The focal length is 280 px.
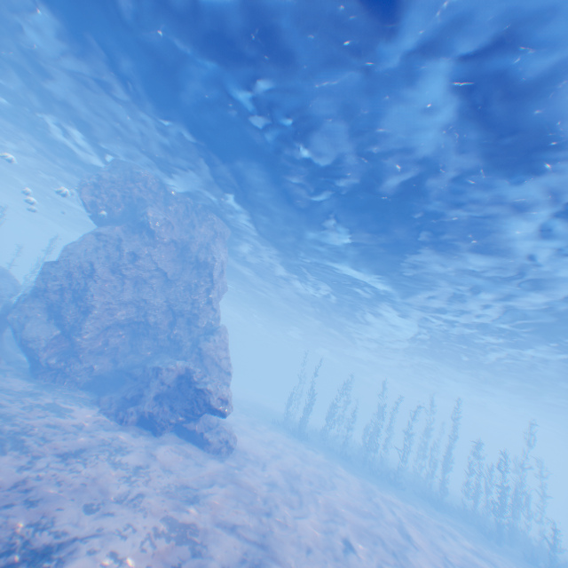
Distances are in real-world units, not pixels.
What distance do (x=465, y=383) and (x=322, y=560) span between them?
124 ft

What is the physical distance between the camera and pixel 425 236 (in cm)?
1348

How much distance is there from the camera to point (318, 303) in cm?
3041

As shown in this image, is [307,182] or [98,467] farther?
[307,182]

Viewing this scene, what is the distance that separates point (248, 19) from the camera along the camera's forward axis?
7930 mm

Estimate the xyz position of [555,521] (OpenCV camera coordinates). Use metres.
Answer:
(47.91, 41.95, 50.19)

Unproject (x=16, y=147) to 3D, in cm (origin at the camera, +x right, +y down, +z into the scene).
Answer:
(-2173, -1106, 2306)

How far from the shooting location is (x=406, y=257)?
51.6ft

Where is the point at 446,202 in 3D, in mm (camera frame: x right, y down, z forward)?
(6379, -3181, 11125)

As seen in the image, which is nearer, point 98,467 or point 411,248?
point 98,467

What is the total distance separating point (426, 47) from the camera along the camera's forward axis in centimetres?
696

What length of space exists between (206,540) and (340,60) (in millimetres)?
13172

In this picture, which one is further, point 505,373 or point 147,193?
point 505,373

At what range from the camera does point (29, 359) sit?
13.6 m

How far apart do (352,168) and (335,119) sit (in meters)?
2.18

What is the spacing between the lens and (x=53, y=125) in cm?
1747

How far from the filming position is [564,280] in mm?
12539

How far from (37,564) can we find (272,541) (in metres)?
5.79

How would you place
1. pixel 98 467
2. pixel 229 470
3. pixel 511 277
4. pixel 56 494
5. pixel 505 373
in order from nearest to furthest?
pixel 56 494
pixel 98 467
pixel 229 470
pixel 511 277
pixel 505 373

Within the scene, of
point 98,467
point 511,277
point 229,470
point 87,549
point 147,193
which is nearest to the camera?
point 87,549

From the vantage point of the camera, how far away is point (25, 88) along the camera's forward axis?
592 inches

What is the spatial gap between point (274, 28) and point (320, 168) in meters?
5.04

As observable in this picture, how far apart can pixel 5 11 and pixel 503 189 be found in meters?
19.6
